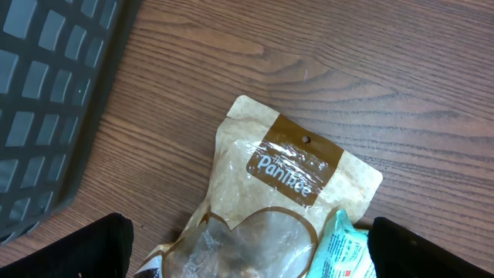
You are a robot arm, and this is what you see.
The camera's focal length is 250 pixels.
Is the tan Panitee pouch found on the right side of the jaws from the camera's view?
Yes.
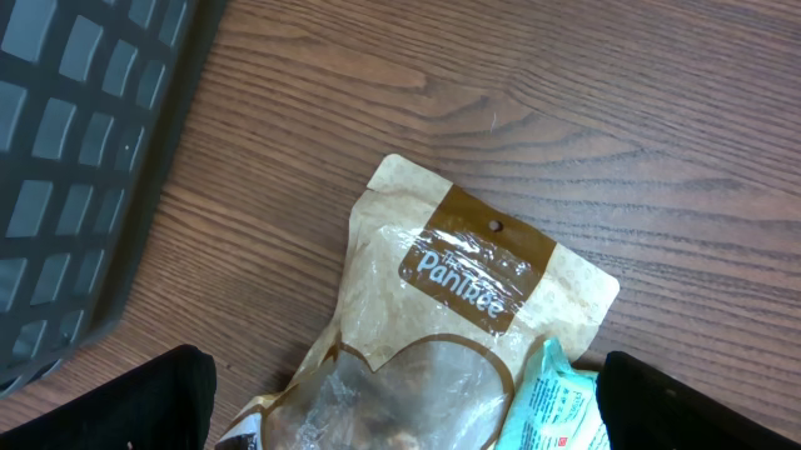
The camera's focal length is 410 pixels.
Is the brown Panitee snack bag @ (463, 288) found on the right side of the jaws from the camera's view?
Yes.
